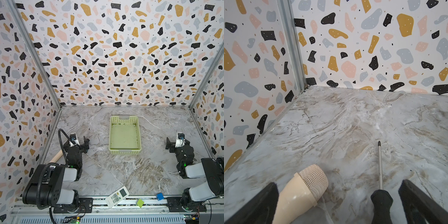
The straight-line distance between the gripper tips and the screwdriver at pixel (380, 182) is 137 mm.
